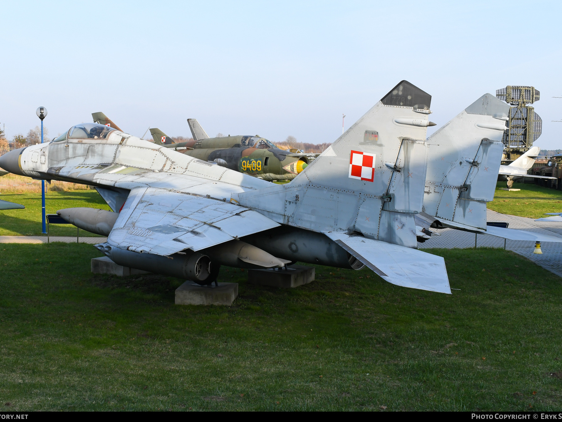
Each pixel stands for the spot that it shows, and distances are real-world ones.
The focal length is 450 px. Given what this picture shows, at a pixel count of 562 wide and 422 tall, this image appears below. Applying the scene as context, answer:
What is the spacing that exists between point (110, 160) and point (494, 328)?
10039 mm

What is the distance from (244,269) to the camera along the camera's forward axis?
13280mm

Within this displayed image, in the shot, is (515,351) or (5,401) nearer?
(5,401)

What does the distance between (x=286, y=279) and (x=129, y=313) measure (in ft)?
13.0

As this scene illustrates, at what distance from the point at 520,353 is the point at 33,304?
9406 millimetres

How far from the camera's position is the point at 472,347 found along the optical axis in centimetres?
755

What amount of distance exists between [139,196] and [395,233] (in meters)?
5.56

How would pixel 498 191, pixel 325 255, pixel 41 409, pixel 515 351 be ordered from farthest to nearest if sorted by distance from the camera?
pixel 498 191 → pixel 325 255 → pixel 515 351 → pixel 41 409

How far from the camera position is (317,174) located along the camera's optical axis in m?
9.18

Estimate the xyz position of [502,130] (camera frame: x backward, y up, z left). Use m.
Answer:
(-11.13, 2.01, -5.54)

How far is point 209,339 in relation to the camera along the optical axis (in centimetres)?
797

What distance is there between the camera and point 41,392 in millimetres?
5242

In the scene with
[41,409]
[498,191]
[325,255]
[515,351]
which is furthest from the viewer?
[498,191]

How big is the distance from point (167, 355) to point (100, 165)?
668 centimetres

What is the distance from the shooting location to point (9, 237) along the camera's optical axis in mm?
16487

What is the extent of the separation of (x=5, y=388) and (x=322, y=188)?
6.20 metres

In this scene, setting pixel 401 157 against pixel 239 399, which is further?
pixel 401 157

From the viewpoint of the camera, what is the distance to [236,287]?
34.3 ft

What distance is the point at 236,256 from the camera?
9093mm

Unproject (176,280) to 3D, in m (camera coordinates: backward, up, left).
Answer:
(-11.80, -1.83, 2.76)

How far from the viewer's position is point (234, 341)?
7870 mm

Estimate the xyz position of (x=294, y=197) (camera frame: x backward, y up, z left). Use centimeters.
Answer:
(-938, 28, -29)

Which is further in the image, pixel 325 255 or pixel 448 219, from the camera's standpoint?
pixel 448 219
